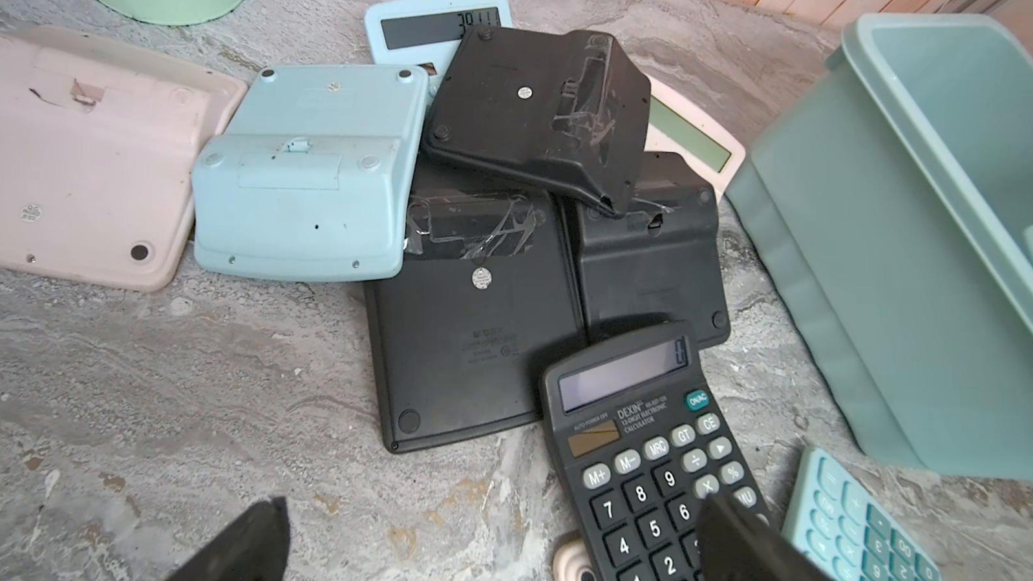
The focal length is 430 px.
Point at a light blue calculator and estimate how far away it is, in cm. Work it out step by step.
Location: (303, 178)
Edges: (193, 170), (412, 174)
Size in the image = √((412 - 193)² + (174 - 170)²) = 219 px
Actual size ≈ 11.3 cm
Distance from the camera = focal length × actual size / size in the image = 430 × 11.3 / 219 = 22.2 cm
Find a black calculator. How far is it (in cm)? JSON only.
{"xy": [643, 450], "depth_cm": 24.8}
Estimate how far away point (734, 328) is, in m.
0.334
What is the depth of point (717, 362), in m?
0.318
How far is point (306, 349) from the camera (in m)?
0.243
